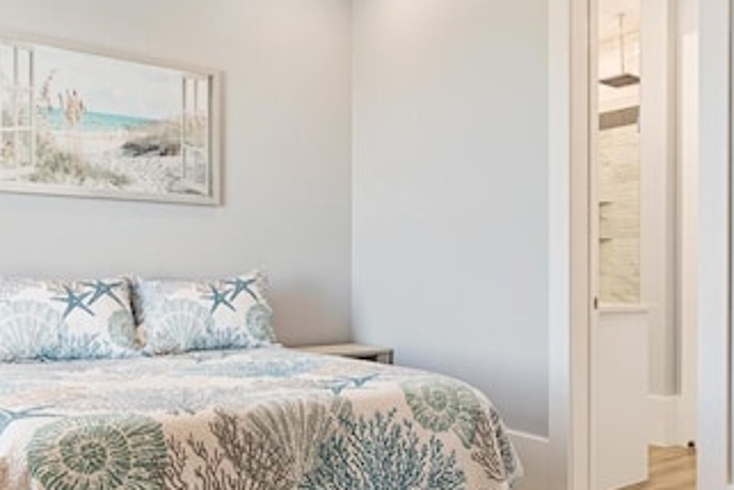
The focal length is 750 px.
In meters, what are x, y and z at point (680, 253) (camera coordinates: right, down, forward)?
(1.84, 0.05, 4.24)

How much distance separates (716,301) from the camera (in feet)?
7.87

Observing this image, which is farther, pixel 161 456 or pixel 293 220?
pixel 293 220

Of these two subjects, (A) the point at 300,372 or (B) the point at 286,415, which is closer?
(B) the point at 286,415

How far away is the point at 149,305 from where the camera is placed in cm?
336

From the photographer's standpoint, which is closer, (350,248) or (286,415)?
(286,415)

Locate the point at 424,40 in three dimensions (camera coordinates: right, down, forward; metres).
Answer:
(0.30, -1.03, 3.85)

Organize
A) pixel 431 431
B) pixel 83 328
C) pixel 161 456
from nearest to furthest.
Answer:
1. pixel 161 456
2. pixel 431 431
3. pixel 83 328

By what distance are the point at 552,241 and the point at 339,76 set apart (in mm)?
1901

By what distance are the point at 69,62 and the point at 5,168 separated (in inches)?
22.2

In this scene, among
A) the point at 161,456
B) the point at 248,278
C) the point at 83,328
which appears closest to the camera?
the point at 161,456

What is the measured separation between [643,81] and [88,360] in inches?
133

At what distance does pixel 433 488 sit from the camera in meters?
2.29

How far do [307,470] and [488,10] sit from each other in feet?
7.56

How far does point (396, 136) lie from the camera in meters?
4.05

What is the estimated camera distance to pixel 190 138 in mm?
3933

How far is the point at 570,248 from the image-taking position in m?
2.97

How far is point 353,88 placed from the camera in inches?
175

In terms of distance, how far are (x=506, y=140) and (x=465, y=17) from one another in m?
0.69

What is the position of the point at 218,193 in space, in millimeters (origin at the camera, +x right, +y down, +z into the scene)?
(-756, -260, 3993)

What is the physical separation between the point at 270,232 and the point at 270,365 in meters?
1.42

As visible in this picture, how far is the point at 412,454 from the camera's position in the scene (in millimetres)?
2265

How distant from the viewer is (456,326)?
11.8 ft
